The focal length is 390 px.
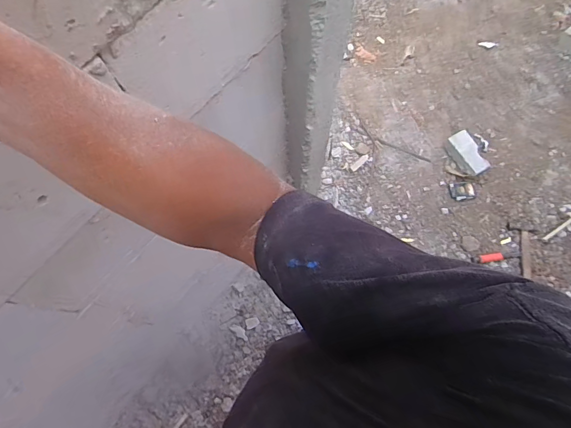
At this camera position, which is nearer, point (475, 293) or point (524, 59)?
point (475, 293)

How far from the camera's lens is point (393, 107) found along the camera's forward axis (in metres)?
1.71

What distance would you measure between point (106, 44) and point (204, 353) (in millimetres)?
1221

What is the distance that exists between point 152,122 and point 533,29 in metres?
2.17

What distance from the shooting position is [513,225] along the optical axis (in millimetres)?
1501

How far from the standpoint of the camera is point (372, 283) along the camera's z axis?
0.773 feet

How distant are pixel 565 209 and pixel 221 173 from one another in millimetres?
1663

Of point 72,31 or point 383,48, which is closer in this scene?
point 72,31

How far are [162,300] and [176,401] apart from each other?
1.174 ft

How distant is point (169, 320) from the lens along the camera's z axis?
4.578ft

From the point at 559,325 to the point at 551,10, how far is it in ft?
7.47

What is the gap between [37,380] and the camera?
132.1cm

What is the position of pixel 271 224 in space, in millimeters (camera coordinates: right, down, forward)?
(-11, 8, 290)

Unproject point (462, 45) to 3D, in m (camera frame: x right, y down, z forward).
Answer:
(0.808, -0.767, 1.757)

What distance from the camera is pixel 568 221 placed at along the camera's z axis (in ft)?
4.82

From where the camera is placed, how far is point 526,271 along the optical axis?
1391mm

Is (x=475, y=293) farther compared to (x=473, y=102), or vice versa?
(x=473, y=102)

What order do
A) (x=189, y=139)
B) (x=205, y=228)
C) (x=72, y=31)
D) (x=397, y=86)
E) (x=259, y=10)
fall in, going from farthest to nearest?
(x=397, y=86) > (x=259, y=10) > (x=72, y=31) > (x=205, y=228) > (x=189, y=139)

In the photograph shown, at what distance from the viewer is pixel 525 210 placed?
1.51m

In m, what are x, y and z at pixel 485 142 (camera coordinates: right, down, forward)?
(0.833, -0.298, 1.603)

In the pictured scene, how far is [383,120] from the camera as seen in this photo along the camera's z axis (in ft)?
5.60

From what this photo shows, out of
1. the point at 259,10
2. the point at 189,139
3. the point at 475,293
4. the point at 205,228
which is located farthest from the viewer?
the point at 259,10

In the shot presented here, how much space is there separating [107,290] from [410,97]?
4.779 ft
